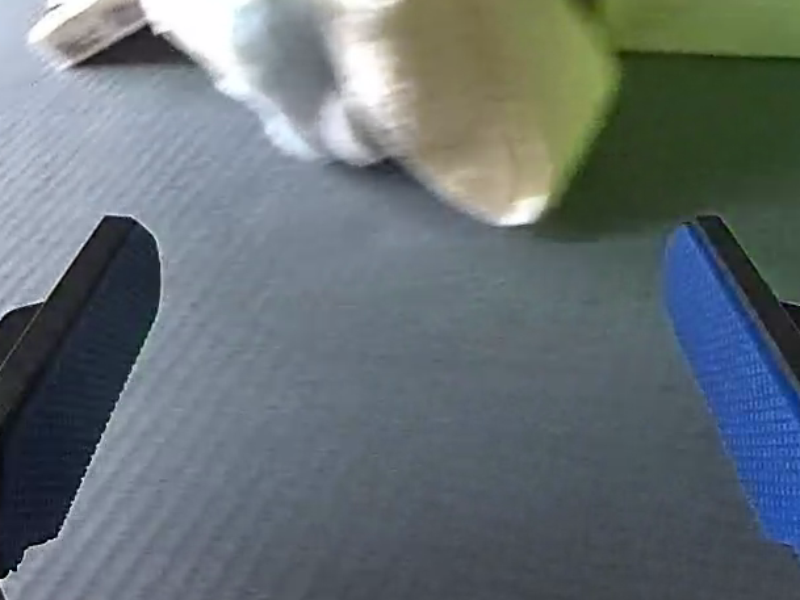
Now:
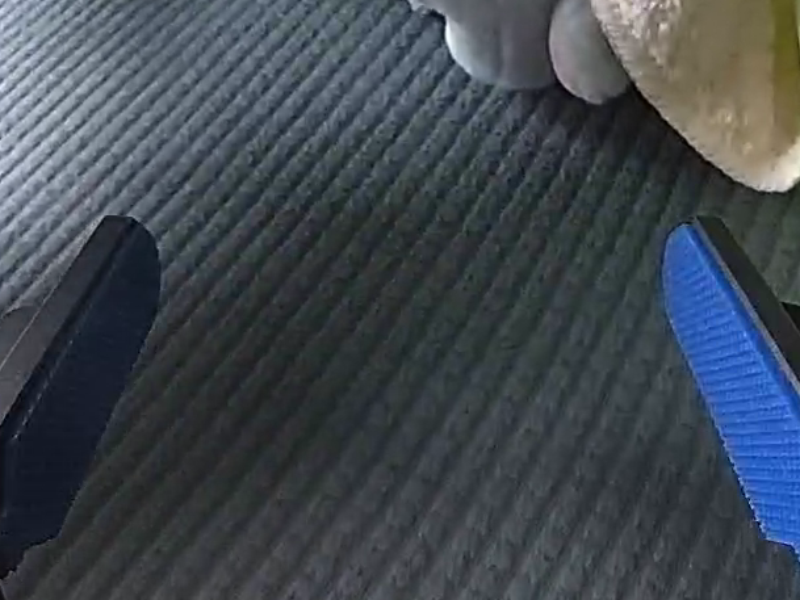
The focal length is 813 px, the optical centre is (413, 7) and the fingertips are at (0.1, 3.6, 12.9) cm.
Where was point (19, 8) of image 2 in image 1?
out of view
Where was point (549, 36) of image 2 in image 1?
[324, 119]
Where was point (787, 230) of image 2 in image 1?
[551, 259]
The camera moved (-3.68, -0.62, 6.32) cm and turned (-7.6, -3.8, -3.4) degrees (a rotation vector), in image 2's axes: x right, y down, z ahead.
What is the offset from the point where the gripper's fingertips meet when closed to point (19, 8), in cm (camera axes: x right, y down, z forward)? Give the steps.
Match in image 1: out of view, so can't triangulate
Depth by eye ≈ 25.7 cm
Right of the camera ≈ -13.6 cm
Down from the camera ≈ 0.0 cm
Offset = (right, down, depth) − fingertips = (-13.6, 0.0, 25.7) − (0.1, 3.6, 12.9) = (-13.7, -3.6, 12.8) cm
If I closed now, would that point be between the fingertips? no
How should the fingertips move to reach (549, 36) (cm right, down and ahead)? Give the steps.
Match in image 1: (324, 119)
Lens distortion: small
Without the rotation = (324, 119) rotated by (7.6, 3.8, 3.4) degrees = (376, 6)
Shift in x = 376 − 549 = -173 px
Pixels from centre = 376 − 413 = -37 px
Depth = (focal length × move right − pixels from centre × move ahead) / shift = (813 × (-3.68) − (-37) × 6.32) / (-173) = (-2991.84 − (-233.84)) / (-173) = -2758 / (-173) = 15.9 cm
Right of the camera = (x − centre x) × depth / focal length = (549 − 413) × 15.9 / 813 = 2.7 cm
Down from the camera = (y − centre y) × depth / focal length = (36 − 7) × 15.9 / 813 = 0.6 cm
Offset = (right, down, depth) − fingertips = (2.7, 0.6, 15.9) − (0.1, 3.6, 12.9) = (2.6, -3.0, 3.0) cm
If I closed now, would that point be between the fingertips? no
